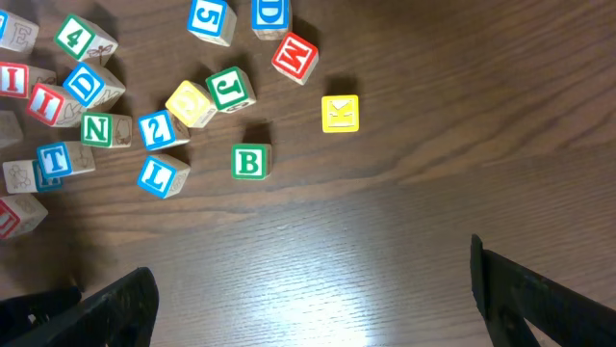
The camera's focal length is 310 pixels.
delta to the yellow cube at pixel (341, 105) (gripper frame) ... right: 29 mm, up: 13 mm, forward: 190 mm
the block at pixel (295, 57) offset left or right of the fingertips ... left: 9 mm
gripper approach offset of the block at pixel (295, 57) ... 204 mm
